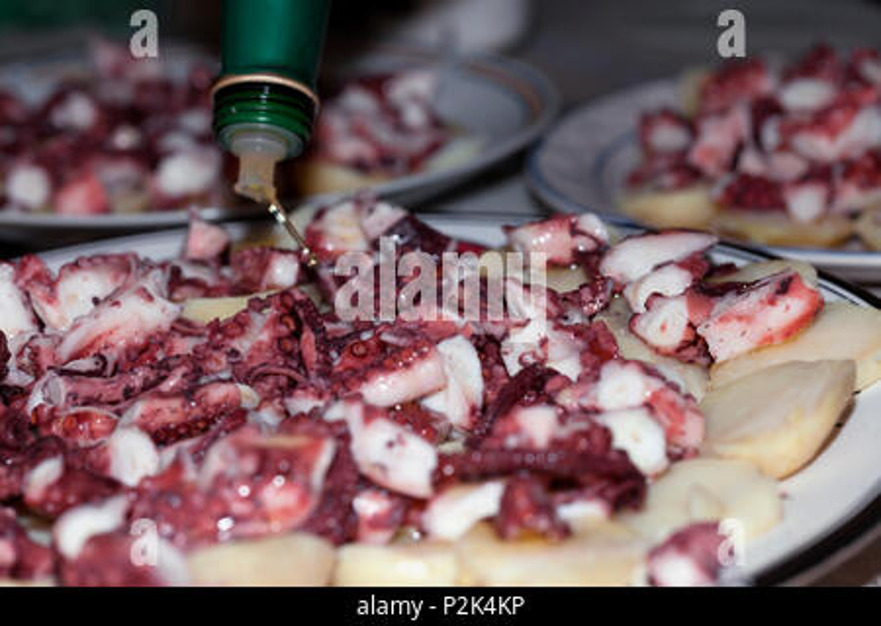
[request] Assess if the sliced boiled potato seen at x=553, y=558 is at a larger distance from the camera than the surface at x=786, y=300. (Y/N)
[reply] N
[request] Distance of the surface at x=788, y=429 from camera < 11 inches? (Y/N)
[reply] N
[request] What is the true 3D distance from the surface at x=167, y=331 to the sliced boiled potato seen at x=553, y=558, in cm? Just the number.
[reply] 18
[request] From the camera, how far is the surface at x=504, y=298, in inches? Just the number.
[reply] 23
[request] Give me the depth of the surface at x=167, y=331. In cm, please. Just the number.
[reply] 60
